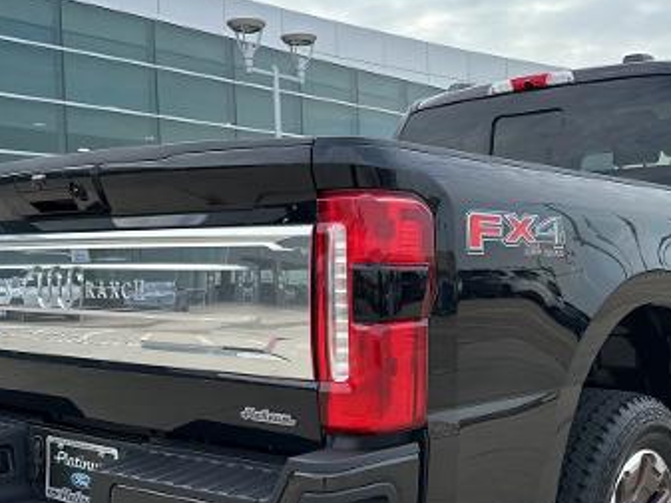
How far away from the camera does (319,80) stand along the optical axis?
84.8 feet

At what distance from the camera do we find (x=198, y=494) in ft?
6.73

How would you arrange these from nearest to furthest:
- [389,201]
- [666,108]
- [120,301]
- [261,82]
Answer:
[389,201], [120,301], [666,108], [261,82]

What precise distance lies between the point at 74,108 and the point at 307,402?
18.7m

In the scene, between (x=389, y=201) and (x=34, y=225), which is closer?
(x=389, y=201)

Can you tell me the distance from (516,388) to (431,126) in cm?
248

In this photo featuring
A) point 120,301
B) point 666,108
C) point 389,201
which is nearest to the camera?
point 389,201

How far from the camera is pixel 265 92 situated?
23919 millimetres

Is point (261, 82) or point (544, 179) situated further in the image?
point (261, 82)

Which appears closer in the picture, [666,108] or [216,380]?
[216,380]

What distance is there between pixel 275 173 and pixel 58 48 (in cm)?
1864

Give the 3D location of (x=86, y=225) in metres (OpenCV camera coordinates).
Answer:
(-0.65, -0.07, 2.58)

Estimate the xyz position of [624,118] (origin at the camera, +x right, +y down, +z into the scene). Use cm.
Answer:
(119, -55, 391)

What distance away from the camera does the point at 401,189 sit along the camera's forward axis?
2.04 metres

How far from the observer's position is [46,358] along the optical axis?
2.70m

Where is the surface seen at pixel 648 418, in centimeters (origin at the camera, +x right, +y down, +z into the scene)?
(91, 49, 272)

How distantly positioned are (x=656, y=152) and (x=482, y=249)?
1970 mm

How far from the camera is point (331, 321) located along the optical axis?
2.01 m

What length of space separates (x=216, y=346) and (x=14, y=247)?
0.87 metres

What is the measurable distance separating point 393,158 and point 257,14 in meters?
22.3

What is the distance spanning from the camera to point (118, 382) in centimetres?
249

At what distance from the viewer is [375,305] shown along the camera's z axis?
6.50 feet

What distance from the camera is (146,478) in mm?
2159
